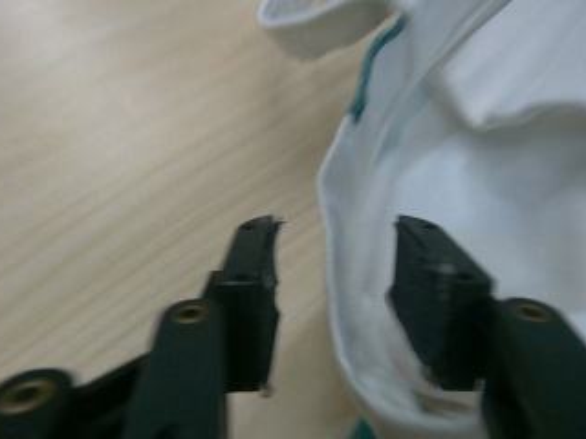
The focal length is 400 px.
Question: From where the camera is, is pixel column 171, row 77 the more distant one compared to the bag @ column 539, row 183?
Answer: yes

